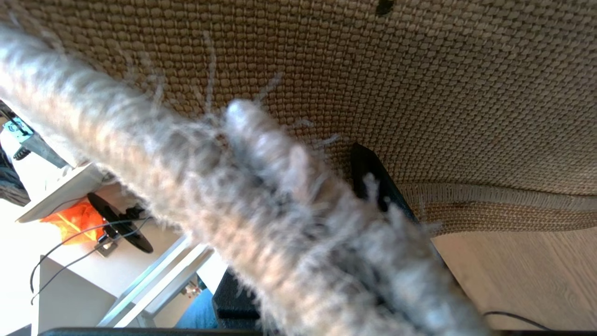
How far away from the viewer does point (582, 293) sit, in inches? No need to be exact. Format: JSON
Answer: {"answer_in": 17}
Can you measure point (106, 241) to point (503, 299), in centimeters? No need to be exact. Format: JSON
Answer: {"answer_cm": 159}
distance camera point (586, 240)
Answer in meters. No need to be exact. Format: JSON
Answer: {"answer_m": 0.36}
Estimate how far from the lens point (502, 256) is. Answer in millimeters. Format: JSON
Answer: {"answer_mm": 497}
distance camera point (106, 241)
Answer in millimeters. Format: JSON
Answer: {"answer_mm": 1455}
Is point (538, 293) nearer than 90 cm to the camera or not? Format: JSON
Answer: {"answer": true}
